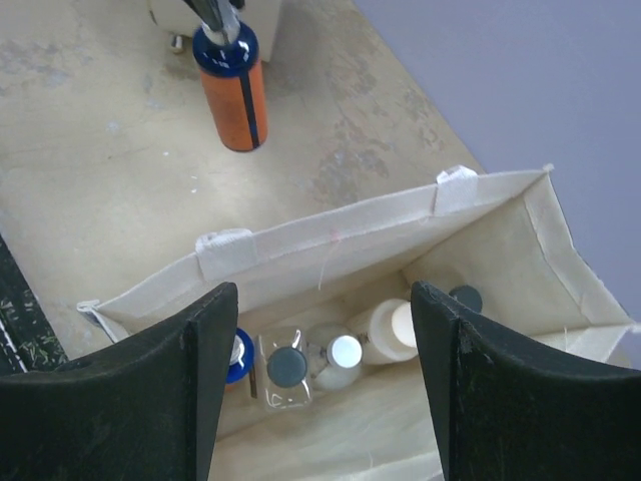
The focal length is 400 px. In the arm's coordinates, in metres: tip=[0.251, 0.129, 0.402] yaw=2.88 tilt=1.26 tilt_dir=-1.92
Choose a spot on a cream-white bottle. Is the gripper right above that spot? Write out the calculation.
Cream-white bottle: at (386, 331)
Going straight down, the gripper lands at: (263, 349)
Gap right in the image ≈ 0.132 m
Gap up in the image ≈ 0.024 m
Image right, in the arm's axes = (cos(yaw), sin(yaw)) = (cos(2.88), sin(2.88)) = (-0.966, 0.259)
Image up, in the arm's axes = (-sin(yaw), cos(yaw)) = (-0.259, -0.966)
Move = gap right × image right + gap up × image up = 0.132 × (-0.966, 0.259) + 0.024 × (-0.259, -0.966) = (-0.134, 0.011) m
New position = tip + move = (0.251, 0.129) + (-0.134, 0.011) = (0.117, 0.140) m
Distance to move = √((-0.134)² + 0.011²) = 0.134 m
Lined up (within 0.02 m)? 0.134 ≥ 0.02, so no
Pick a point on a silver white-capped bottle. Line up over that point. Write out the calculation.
Silver white-capped bottle: at (341, 356)
Going straight down, the gripper lands at: (263, 349)
Gap right in the image ≈ 0.073 m
Gap up in the image ≈ -0.005 m
Image right, in the arm's axes = (cos(yaw), sin(yaw)) = (cos(2.88), sin(2.88)) = (-0.966, 0.259)
Image up, in the arm's axes = (-sin(yaw), cos(yaw)) = (-0.259, -0.966)
Move = gap right × image right + gap up × image up = 0.073 × (-0.966, 0.259) + (-0.005) × (-0.259, -0.966) = (-0.069, 0.024) m
New position = tip + move = (0.251, 0.129) + (-0.069, 0.024) = (0.182, 0.153) m
Distance to move = √((-0.069)² + 0.024²) = 0.073 m
Lined up before the move (within 0.02 m)? 0.073 ≥ 0.02, so no
